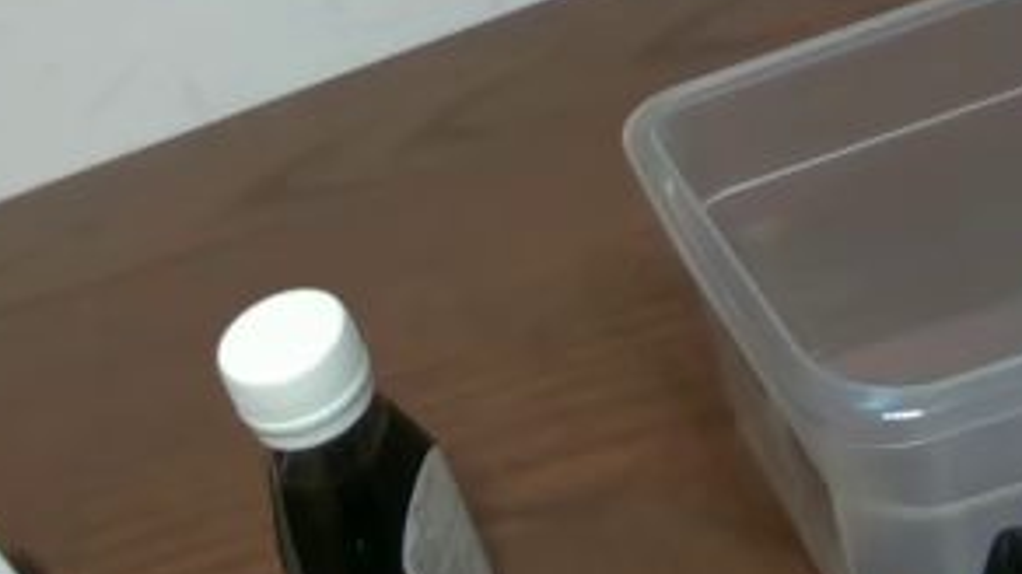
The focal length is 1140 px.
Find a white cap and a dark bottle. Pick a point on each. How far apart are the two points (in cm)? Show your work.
White cap: at (295, 351), depth ≈ 23.7 cm
Dark bottle: at (386, 568), depth ≈ 25.2 cm
Gap in the image plane ≈ 5.4 cm
Depth gap = 25.2 - 23.7 = 1.5 cm
Distance = √(gap in the image plane² + depth gap²) = √(5.4² + 1.5²) = 5.6 cm
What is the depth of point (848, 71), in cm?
30.1
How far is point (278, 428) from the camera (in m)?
0.237
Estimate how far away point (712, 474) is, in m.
0.320
